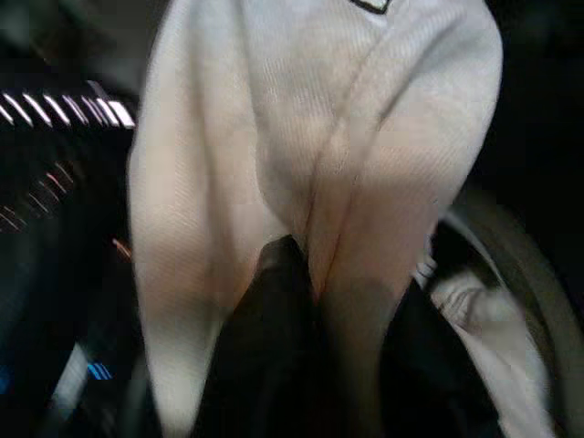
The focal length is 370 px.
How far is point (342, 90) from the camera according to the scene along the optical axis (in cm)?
7.1

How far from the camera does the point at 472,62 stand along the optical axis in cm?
7.4

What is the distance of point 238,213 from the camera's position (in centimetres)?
9.1

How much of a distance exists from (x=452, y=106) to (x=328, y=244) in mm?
35

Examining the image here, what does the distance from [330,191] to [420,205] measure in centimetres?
1.7

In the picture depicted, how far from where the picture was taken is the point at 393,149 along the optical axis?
66 mm

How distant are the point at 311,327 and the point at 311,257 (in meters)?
0.02

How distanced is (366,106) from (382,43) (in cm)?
1.2

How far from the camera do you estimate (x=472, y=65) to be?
0.07 metres

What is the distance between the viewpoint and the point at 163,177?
0.09m

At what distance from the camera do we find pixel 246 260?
91 mm

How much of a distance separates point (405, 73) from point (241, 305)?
5.3 centimetres

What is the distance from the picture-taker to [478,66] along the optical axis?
0.07m

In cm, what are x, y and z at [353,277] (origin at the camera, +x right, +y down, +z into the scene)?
(1.0, 1.0, 6.3)

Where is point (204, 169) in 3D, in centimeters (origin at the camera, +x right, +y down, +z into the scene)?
(-2.2, -1.2, 9.0)

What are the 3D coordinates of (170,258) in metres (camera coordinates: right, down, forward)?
(-0.028, 0.009, 0.083)

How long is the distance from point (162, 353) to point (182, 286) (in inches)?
0.62

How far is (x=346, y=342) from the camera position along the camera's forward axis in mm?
62
